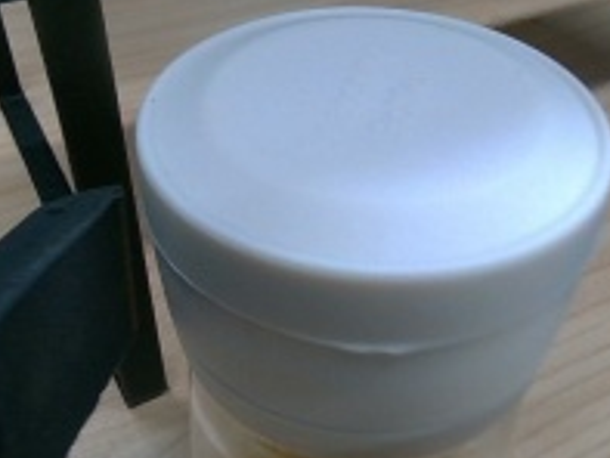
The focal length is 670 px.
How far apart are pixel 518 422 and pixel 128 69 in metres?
0.206

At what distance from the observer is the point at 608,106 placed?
274 millimetres

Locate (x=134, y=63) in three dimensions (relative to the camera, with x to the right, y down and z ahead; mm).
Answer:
(-73, -71, 286)

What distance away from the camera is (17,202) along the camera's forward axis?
216 mm

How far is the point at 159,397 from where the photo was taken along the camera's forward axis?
6.57 inches

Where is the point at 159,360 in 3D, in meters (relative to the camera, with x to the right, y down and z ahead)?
(-0.035, 0.031, 0.163)

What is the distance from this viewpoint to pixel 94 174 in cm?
11.6

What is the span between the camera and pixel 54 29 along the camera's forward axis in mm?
101

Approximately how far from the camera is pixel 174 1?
334mm

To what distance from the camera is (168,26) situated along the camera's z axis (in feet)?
1.029

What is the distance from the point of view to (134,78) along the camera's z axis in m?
0.276

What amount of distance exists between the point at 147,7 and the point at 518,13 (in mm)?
189

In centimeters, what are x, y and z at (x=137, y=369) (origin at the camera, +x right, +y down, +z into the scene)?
(-3.9, 3.3, 16.1)

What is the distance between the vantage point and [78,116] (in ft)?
0.368

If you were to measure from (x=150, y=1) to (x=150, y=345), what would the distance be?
0.746 feet

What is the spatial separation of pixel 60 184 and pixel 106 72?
0.403ft
